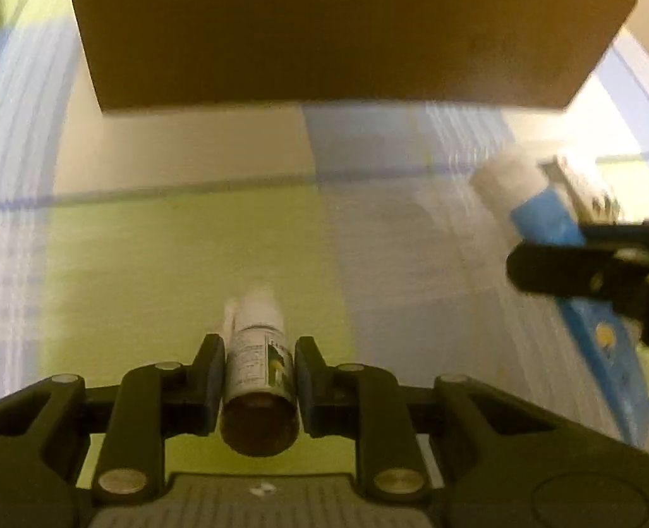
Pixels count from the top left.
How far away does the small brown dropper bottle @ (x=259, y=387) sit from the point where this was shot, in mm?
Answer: 117
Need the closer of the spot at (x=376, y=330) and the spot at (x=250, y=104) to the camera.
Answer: spot at (x=376, y=330)
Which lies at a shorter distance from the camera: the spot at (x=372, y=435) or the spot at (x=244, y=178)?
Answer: spot at (x=372, y=435)
